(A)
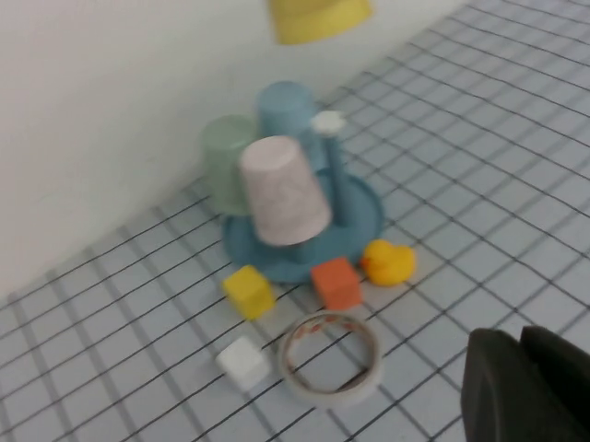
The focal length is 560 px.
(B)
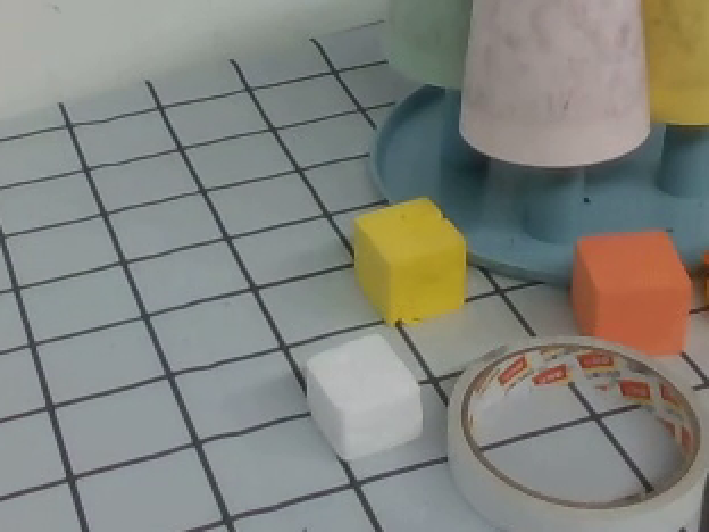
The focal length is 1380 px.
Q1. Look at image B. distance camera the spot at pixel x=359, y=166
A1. 64.0 centimetres

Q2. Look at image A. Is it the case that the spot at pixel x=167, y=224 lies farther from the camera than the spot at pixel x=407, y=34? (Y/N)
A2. N

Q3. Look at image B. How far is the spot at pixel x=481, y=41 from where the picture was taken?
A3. 54.7 centimetres

